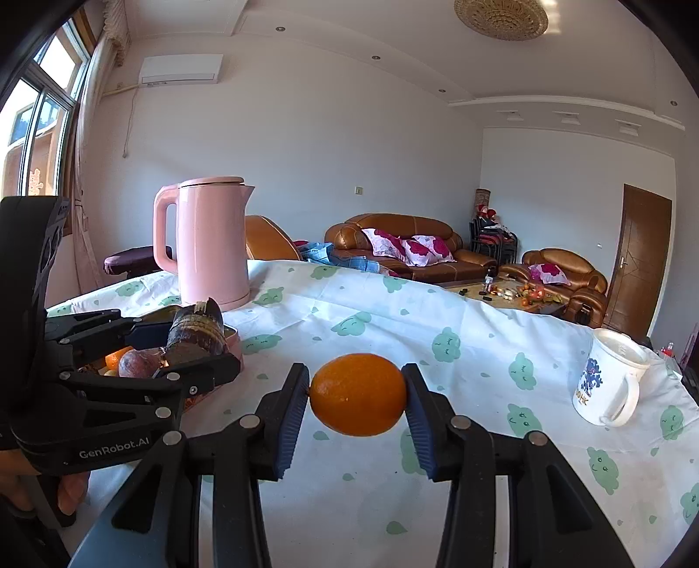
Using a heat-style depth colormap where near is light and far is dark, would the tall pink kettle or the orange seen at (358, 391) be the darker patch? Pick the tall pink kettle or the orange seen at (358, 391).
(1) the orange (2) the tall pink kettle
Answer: (2)
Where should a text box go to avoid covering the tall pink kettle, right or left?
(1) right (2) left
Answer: (1)
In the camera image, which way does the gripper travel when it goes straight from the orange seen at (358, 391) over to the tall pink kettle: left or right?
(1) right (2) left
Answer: (2)
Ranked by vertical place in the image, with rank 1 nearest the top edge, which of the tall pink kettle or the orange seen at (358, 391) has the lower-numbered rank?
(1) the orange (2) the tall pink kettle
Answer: (2)
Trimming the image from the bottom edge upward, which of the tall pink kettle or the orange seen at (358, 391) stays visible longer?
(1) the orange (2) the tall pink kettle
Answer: (2)
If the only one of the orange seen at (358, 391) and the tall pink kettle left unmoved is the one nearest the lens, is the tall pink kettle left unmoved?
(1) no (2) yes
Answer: (1)
